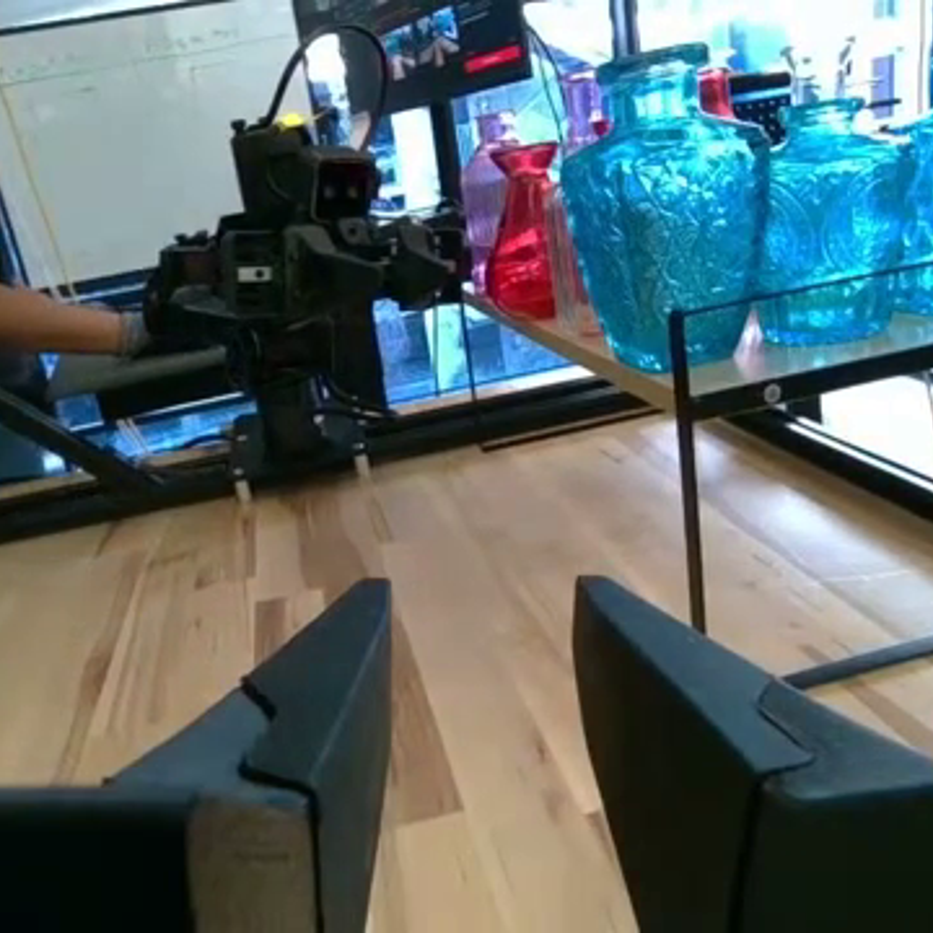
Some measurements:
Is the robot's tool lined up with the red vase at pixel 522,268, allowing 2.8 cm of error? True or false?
false

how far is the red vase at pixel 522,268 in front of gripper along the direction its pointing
43.9 cm

